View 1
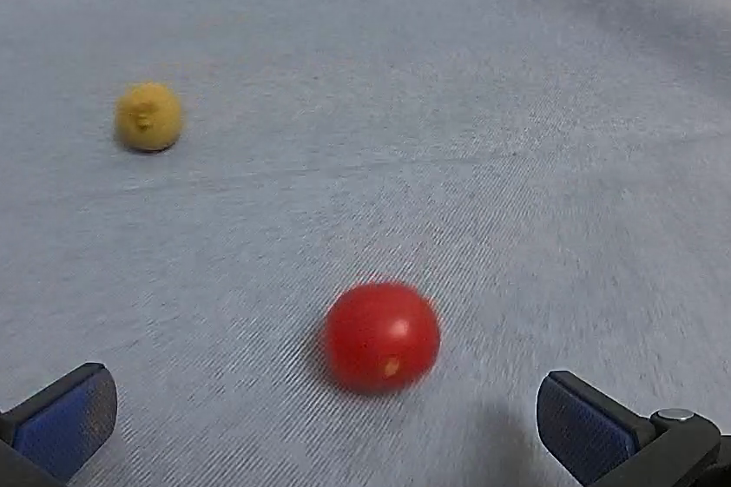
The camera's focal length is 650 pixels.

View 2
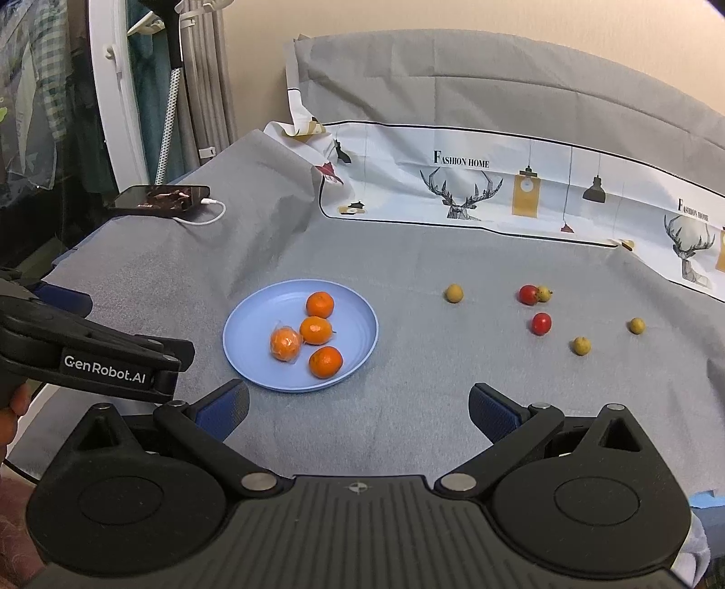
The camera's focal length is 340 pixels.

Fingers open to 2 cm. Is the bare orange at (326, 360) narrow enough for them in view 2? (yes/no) No.
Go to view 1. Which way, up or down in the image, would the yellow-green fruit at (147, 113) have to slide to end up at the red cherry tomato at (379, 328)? Down.
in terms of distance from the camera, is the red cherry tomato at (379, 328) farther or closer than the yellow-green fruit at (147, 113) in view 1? Closer.
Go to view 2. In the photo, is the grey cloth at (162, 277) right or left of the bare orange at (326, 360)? Left.
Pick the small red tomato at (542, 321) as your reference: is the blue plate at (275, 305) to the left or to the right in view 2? Left.
